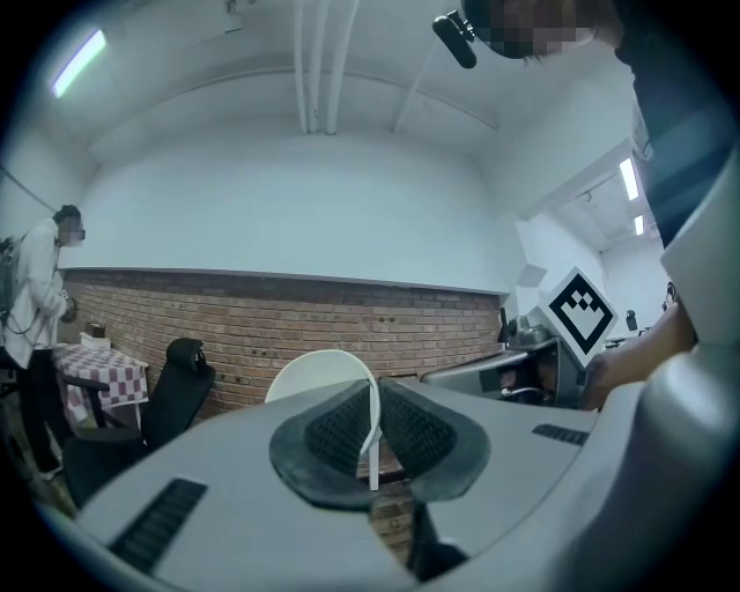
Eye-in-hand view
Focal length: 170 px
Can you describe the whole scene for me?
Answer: A wide fisheye view shows a room with white upper walls, a brick lower wall and pipes along the ceiling. A person in a light top stands on the left near a black office chair and a table with a checked cloth, while another person leans in close on the right. Dark gripper fingers sit in front of a white chair, and a black-and-white diamond-shaped marker is visible on the right.
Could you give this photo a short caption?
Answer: A gripper's fisheye view of a room with a half-brick, half-white wall and two people.
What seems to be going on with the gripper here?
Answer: Someone close to the camera seems to be handling or setting up the gripper, which isn't holding anything.
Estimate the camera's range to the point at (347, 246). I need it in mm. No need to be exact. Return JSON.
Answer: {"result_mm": 1026}
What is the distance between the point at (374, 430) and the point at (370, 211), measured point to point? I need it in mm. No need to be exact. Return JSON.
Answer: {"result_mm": 1209}
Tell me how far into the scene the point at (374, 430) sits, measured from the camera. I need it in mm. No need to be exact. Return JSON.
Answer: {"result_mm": 100}
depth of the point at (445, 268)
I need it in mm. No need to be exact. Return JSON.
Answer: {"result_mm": 1160}
